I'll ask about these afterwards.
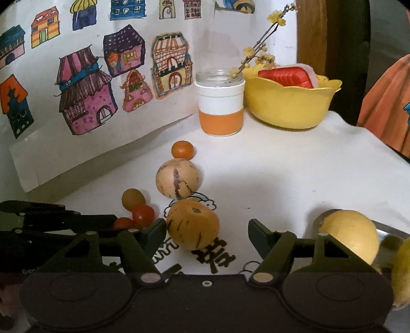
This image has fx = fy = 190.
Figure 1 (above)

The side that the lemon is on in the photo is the right.
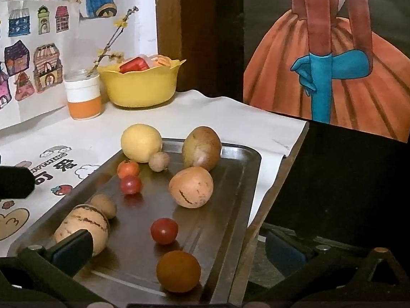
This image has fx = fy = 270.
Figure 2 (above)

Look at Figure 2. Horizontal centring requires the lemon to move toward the right.
